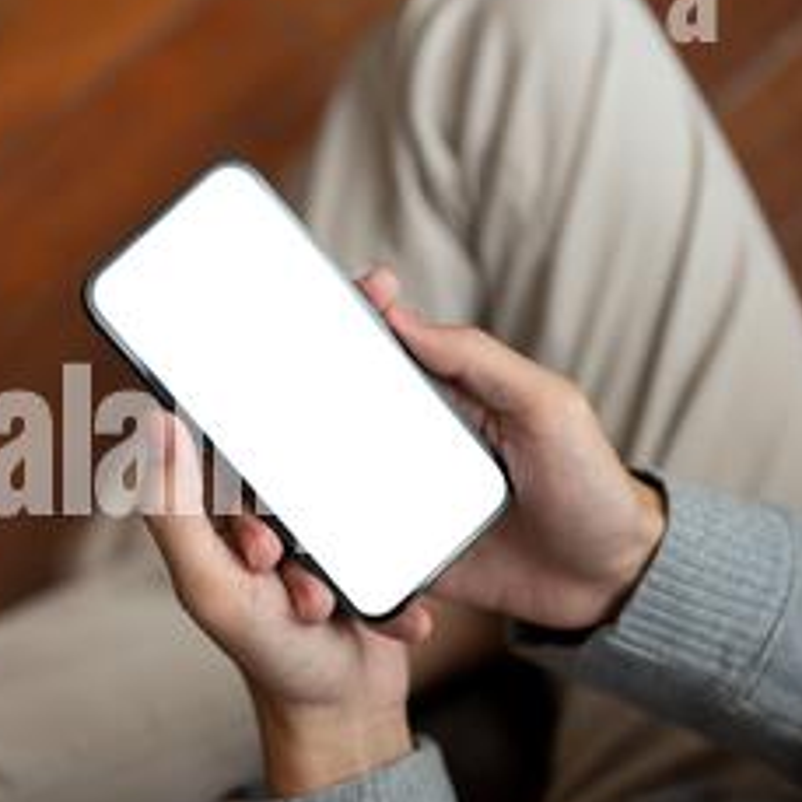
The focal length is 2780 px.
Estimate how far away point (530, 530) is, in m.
0.976
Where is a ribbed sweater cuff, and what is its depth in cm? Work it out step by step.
Position in the image: (691, 607)
Edges: (611, 688), (782, 516)
Apparent size = √((782 − 611)² + (688 − 516)²) = 243 px
Real size ≈ 8.5 cm
Distance from the camera = focal length × real size / apparent size = 2780 × 8.5 / 243 = 97.2 cm
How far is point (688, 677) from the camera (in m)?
0.982
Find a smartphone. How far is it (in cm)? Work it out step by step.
Position in the image: (299, 390)
Edges: (155, 218), (446, 565)
Apparent size = √((446 − 155)² + (565 − 218)²) = 453 px
Real size ≈ 14.2 cm
Distance from the camera = focal length × real size / apparent size = 2780 × 14.2 / 453 = 87.1 cm
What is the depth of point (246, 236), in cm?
86.0
